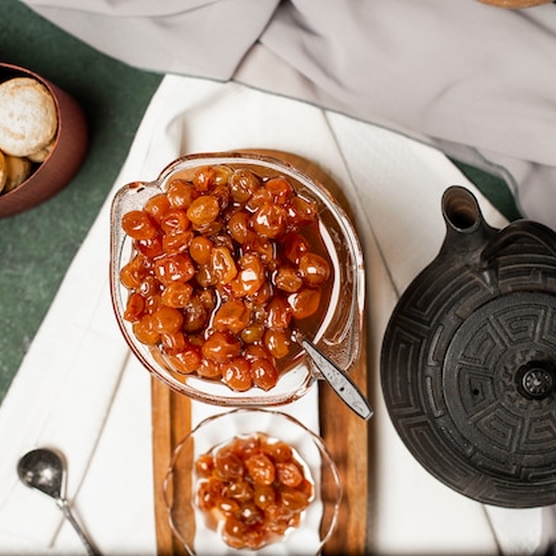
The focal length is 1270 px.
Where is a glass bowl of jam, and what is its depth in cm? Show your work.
Pixel: (236, 278)
Edge pixels: (127, 184), (346, 371)
Apparent size = √((346 - 127)² + (371 - 184)²) = 288 px
True size ≈ 15.5 cm
Depth = focal length · true size / apparent size = 1270 · 15.5 / 288 = 68.4 cm
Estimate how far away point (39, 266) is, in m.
0.865
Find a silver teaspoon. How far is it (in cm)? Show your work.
Pixel: (338, 380)
Edge pixels: (300, 338), (370, 418)
Apparent size = √((370 - 300)² + (418 - 338)²) = 106 px
True size ≈ 5.6 cm
Depth = focal length · true size / apparent size = 1270 · 5.6 / 106 = 67.1 cm
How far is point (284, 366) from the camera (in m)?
0.702
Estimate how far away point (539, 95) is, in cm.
80.1
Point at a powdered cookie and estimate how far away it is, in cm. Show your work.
Pixel: (20, 116)
Edge pixels: (16, 78), (24, 155)
Apparent size = √((24 - 16)² + (155 - 78)²) = 77 px
True size ≈ 4.7 cm
Depth = focal length · true size / apparent size = 1270 · 4.7 / 77 = 77.5 cm
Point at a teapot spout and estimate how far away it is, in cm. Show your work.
Pixel: (464, 226)
Edge pixels: (456, 186), (471, 263)
Apparent size = √((471 - 456)² + (263 - 186)²) = 78 px
True size ≈ 4.4 cm
Depth = focal length · true size / apparent size = 1270 · 4.4 / 78 = 71.6 cm
